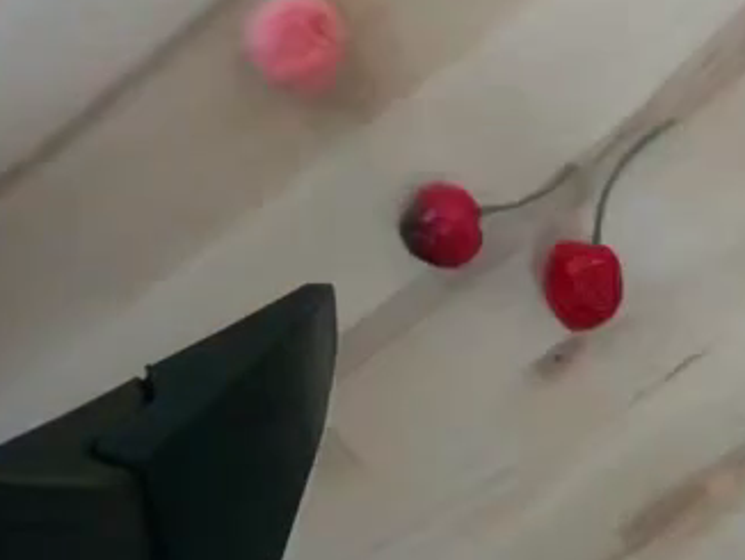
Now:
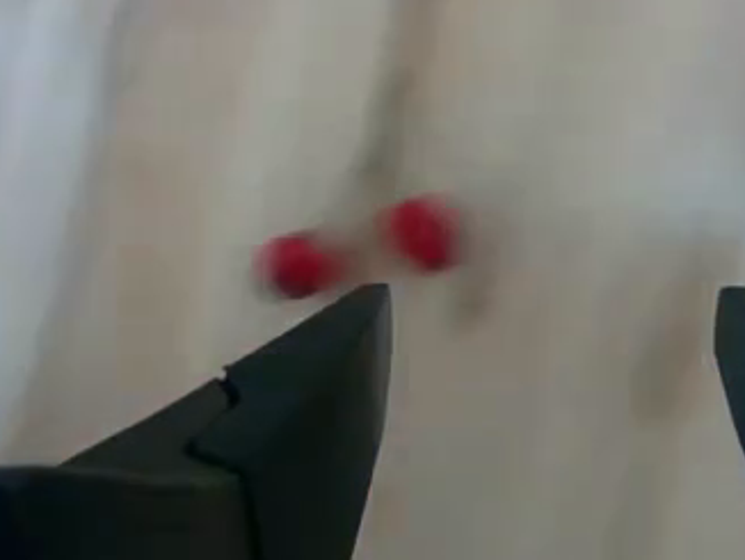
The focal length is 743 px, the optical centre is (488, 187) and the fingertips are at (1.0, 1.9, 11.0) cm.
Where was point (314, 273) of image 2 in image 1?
[456, 248]
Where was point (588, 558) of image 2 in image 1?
out of view
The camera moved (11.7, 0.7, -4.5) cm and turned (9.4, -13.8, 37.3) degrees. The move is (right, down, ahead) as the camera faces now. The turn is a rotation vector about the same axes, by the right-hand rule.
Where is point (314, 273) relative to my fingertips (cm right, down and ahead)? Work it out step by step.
In image 1: (456, 248)
Lens distortion: small
With the camera's turn undone = (456, 248) rotated by (-9.4, 13.8, -37.3) degrees = (713, 317)
Shift in x = 713 − 314 = 399 px
Pixels from centre = 713 − 488 = 225 px
Depth = (focal length × move right − pixels from centre × move ahead) / shift = (743 × 11.7 − 225 × (-4.5)) / 399 = (8693.1 − (-1012.5)) / 399 = 9705.6 / 399 = 24.3 cm
Right of the camera = (x − centre x) × depth / focal length = (314 − 488) × 24.3 / 743 = -5.7 cm
Down from the camera = (y − centre y) × depth / focal length = (273 − 187) × 24.3 / 743 = 2.8 cm
From the fingertips = (right, down, depth) − fingertips = (-5.7, 2.8, 24.3) − (1.0, 1.9, 11.0) = (-6.7, 0.9, 13.3) cm
Between the fingers? no
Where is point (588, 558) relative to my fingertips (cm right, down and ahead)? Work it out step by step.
In image 1: out of view, so can't triangulate
Depth ≈ 24.8 cm
Right of the camera = (x − centre x) × depth / focal length = (588 − 488) × 24.8 / 743 = 3.3 cm
Down from the camera = (y − centre y) × depth / focal length = (558 − 187) × 24.8 / 743 = 12.4 cm
From the fingertips = (right, down, depth) − fingertips = (3.3, 12.4, 24.8) − (1.0, 1.9, 11.0) = (2.3, 10.5, 13.8) cm
Between the fingers? no
